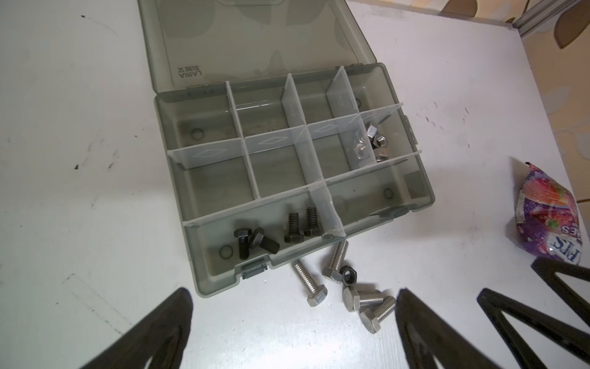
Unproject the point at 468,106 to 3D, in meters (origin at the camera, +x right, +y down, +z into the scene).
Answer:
(0.327, -0.137, 0.387)

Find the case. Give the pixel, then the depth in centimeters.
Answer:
[425, 191], 27.7 centimeters

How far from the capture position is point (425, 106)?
14.22 inches

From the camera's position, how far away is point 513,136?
401 millimetres

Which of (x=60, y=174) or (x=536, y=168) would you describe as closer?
(x=60, y=174)

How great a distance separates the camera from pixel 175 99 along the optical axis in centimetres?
22.7

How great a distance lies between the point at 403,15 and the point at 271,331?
54.3 centimetres

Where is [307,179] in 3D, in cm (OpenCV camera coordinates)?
(1.7, -0.5, 27.4)

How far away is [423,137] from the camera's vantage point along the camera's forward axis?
34.7 cm

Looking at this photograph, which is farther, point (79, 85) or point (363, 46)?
point (363, 46)

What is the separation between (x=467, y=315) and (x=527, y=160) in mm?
311

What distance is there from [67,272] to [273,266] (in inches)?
8.14

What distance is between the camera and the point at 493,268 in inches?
12.95

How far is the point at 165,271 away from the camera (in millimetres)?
226

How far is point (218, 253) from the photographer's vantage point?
240 millimetres

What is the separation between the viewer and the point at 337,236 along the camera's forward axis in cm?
23.6

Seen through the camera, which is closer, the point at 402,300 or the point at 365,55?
the point at 402,300

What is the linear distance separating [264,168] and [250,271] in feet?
0.392
